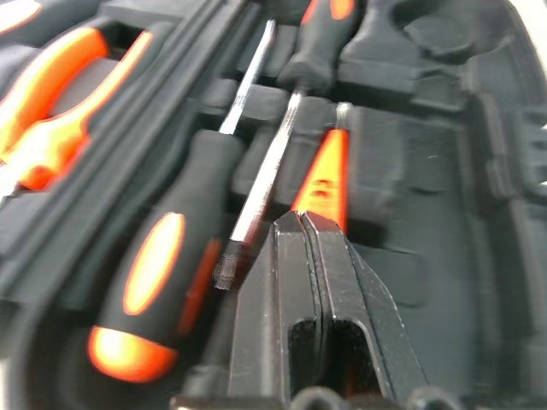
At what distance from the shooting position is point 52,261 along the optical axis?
8.6 cm

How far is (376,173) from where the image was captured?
0.109m

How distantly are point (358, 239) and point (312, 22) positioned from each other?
0.107 meters

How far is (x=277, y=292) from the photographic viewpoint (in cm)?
6.2

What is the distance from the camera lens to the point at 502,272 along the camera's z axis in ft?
0.337

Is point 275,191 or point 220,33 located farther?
point 220,33

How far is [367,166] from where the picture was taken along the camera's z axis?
0.110 meters

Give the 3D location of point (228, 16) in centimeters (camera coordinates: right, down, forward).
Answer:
(-2.1, -8.9, 15.6)

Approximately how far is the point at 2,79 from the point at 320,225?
0.139 metres

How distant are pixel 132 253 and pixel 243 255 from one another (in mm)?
31

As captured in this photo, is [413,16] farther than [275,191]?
Yes

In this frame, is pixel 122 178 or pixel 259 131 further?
pixel 259 131

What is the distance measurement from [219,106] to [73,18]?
0.102 meters

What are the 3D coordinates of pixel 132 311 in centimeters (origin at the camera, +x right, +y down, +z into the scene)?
(-3.4, 2.6, 8.2)

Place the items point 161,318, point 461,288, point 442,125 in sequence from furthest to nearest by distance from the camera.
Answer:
1. point 442,125
2. point 461,288
3. point 161,318

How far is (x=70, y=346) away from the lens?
84 millimetres

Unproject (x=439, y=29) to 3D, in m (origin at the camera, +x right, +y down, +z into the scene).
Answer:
(0.083, -0.089, 0.166)

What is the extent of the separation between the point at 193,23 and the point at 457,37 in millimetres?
127

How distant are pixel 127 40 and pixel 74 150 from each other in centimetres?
8.2

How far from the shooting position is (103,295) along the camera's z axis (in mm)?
91

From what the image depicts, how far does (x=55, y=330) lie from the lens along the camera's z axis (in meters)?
0.083

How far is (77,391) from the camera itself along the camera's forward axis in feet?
0.269

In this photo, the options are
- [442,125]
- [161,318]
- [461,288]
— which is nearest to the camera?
[161,318]
